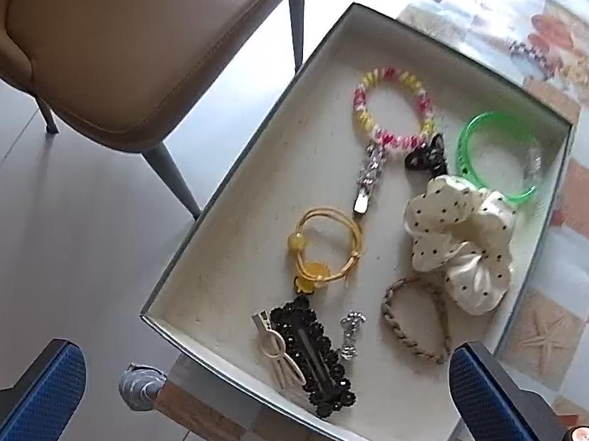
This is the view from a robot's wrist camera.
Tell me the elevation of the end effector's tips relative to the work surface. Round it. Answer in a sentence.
The drop is 17 centimeters.

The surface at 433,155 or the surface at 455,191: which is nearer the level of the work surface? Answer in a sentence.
It's the surface at 433,155.

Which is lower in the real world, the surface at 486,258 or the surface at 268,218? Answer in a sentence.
The surface at 268,218 is lower.

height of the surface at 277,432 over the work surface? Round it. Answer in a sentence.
Its height is 0 centimeters.

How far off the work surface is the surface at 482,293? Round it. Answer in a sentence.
Its height is 3 centimeters.

